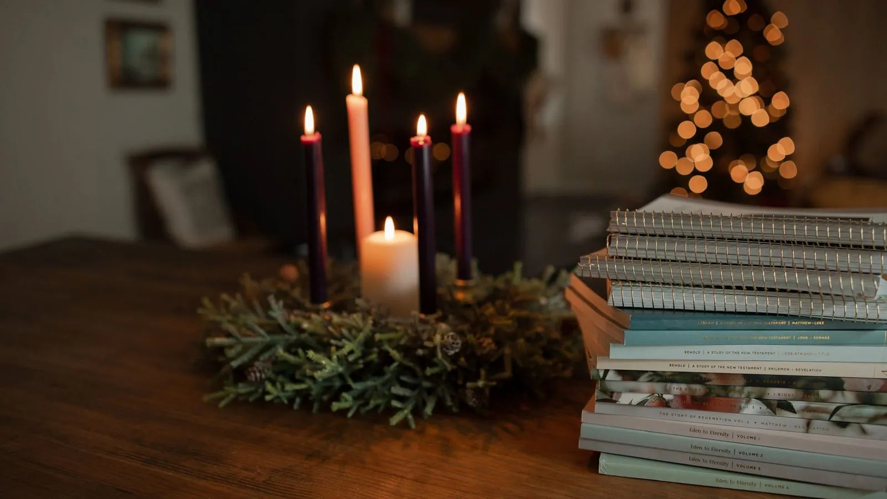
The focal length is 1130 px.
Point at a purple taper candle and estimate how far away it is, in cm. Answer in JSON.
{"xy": [316, 210], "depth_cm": 112.7}
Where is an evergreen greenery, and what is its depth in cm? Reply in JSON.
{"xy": [391, 347], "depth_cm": 109.5}
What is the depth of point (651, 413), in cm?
98.5
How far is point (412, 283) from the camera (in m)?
1.169
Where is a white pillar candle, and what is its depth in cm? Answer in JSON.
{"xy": [390, 270], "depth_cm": 115.8}
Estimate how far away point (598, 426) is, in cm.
99.3
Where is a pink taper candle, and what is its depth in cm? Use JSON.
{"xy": [359, 158], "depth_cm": 122.2}
